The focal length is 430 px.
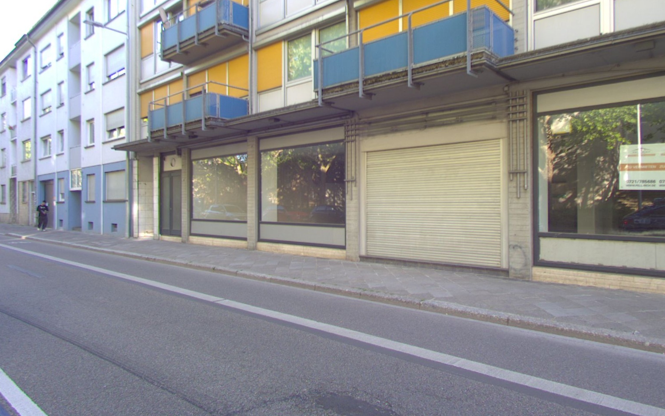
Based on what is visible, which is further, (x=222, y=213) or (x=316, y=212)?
(x=316, y=212)

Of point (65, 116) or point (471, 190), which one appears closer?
point (471, 190)

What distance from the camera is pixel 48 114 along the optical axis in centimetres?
2722

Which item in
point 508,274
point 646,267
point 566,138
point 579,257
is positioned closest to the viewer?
point 646,267

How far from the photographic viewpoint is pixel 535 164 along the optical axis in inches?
304

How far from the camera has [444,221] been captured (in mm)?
8974

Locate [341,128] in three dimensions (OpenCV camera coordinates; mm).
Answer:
(236, -1937, 10848)

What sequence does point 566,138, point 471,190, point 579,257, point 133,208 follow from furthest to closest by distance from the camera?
point 133,208, point 566,138, point 471,190, point 579,257

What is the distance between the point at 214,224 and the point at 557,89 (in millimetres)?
11078

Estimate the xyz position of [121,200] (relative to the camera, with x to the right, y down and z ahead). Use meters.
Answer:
(-9.60, -0.35, 19.88)

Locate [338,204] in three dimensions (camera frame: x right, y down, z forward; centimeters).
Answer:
(29, -17, 2193)

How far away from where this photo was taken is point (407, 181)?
9.61 m

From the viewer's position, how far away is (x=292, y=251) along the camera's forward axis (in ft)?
39.6

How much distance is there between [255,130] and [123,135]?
10.1 m

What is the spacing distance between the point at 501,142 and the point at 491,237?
178 cm

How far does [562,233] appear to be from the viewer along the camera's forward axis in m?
7.43

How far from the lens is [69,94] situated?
976 inches

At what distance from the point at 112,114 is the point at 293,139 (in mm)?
12905

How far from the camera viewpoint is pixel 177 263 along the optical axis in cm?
1170

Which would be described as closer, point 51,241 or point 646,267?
point 646,267

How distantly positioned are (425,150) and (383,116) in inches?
54.2

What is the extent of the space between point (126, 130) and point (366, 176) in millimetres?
16873

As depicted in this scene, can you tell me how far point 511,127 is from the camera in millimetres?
7938
